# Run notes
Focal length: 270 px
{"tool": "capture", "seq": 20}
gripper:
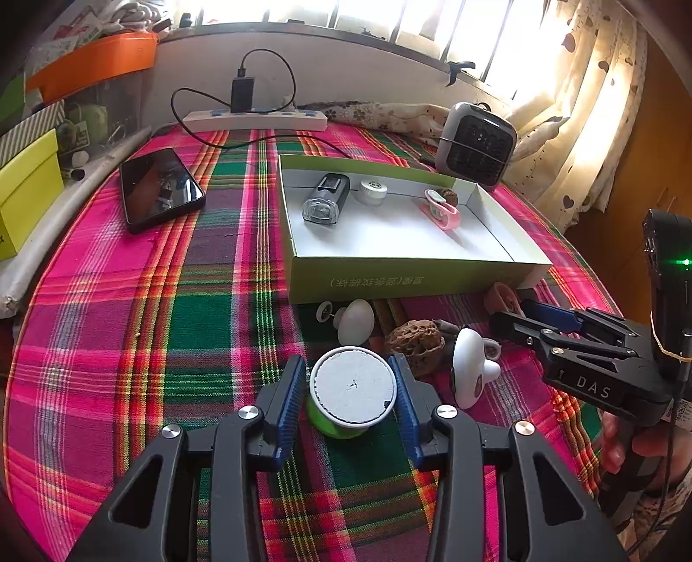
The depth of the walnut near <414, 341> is 12.4cm.
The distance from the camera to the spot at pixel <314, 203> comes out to 19.6cm.
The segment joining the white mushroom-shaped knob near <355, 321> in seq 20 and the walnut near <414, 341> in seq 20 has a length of 3.1cm.
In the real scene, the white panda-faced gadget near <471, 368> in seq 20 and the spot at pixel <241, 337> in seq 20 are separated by 12.0cm, point to point.
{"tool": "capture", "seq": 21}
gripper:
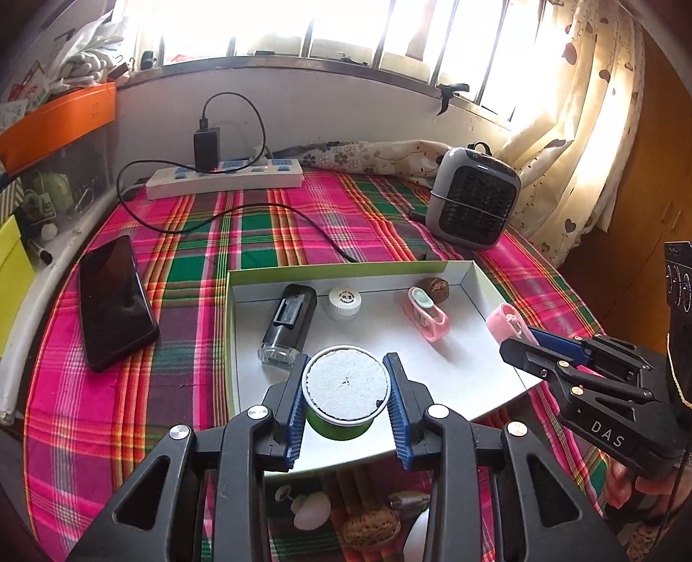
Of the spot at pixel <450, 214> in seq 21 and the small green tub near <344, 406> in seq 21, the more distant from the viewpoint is the spot at pixel <450, 214> in seq 21.
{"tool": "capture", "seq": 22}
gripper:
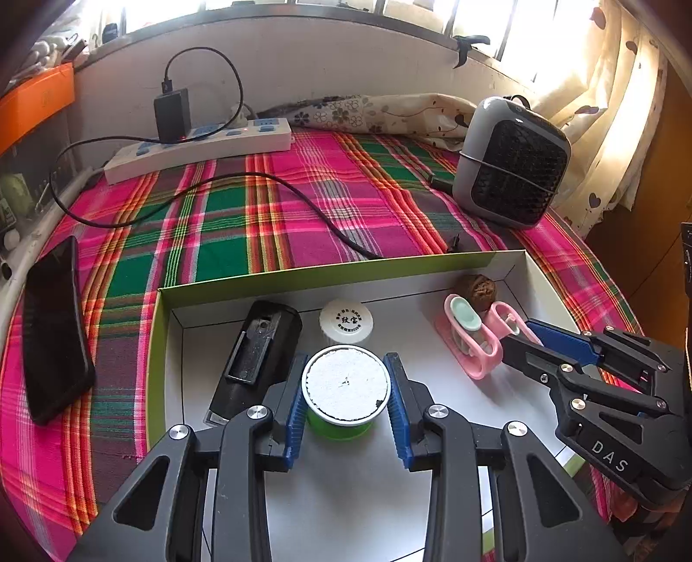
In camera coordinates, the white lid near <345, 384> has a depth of 9.6cm.
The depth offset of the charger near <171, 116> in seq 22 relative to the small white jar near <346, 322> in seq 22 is 8.5cm.
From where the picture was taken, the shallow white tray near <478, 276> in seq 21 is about 25.6cm away.
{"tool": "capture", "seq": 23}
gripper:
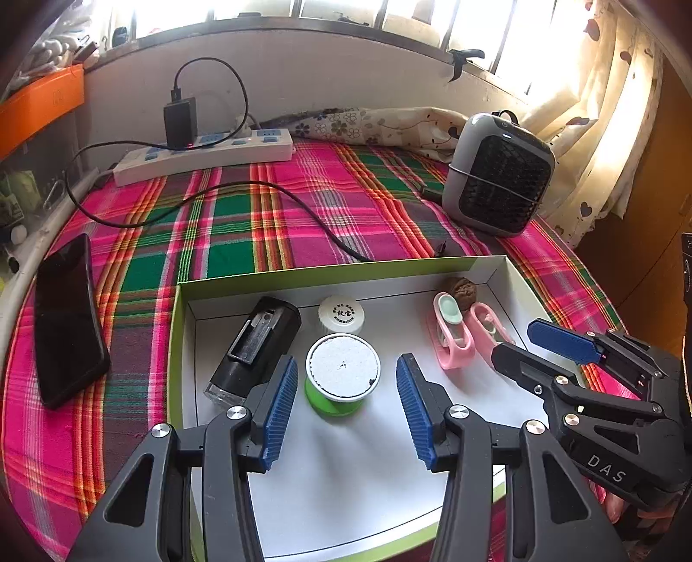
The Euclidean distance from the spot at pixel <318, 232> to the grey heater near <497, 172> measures 19.5cm.
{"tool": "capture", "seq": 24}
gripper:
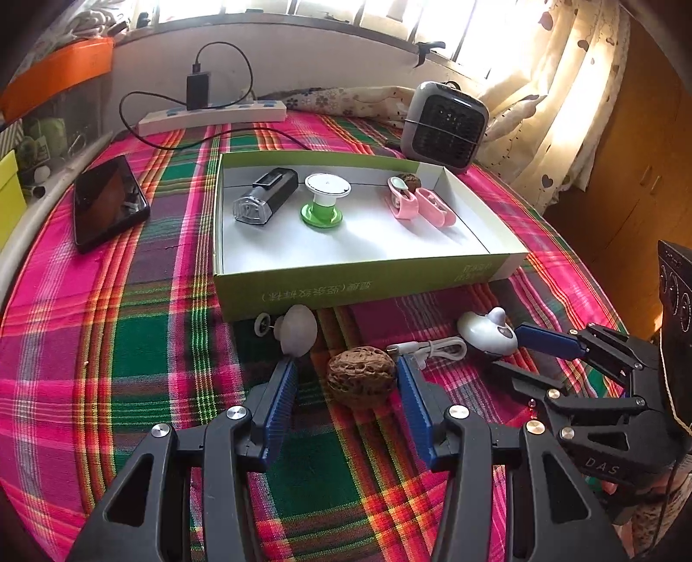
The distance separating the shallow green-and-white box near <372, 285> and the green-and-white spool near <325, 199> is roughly 7.8cm.
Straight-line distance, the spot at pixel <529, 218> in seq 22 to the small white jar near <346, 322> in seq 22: 24.4cm.
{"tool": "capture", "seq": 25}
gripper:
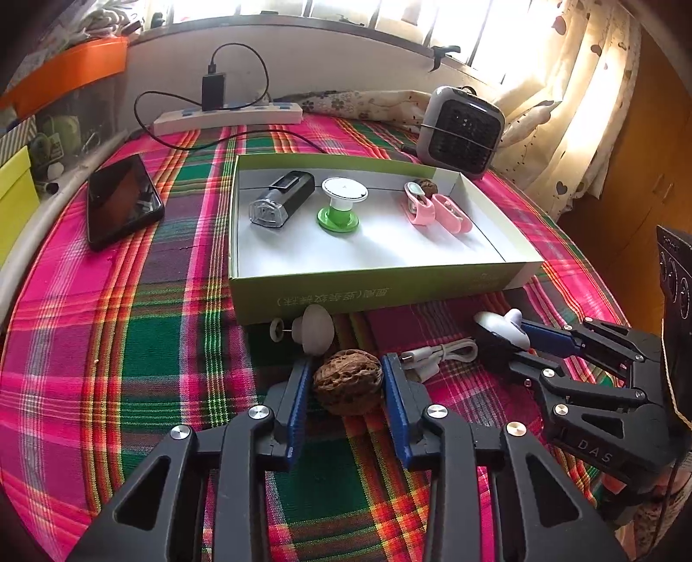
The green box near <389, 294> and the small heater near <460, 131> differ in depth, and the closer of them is the green box.
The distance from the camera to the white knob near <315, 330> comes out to 12.2cm.
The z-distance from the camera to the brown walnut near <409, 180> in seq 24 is 24.7cm.
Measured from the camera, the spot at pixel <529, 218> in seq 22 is 23.2cm away.
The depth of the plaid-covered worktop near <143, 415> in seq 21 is 12.9cm.
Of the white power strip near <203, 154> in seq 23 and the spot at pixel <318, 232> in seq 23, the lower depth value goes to the spot at pixel <318, 232> in seq 23.
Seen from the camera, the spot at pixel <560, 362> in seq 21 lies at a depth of 11.2cm.
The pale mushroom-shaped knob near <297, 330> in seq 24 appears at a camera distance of 11.9cm.
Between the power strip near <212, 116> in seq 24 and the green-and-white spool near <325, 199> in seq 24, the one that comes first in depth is the green-and-white spool.
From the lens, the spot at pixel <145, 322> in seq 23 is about 14.2cm away.
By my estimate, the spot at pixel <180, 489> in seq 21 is 4.3cm from the camera.
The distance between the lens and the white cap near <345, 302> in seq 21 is 20.9cm.
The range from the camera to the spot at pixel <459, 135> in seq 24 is 30.9cm.
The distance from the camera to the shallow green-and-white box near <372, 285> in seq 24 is 15.0cm.
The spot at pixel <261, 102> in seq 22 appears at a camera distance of 32.6cm.
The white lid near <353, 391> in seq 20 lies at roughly 9.5cm from the camera.
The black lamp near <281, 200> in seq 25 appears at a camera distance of 17.8cm.
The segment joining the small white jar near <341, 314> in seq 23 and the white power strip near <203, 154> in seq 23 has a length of 28.1cm.
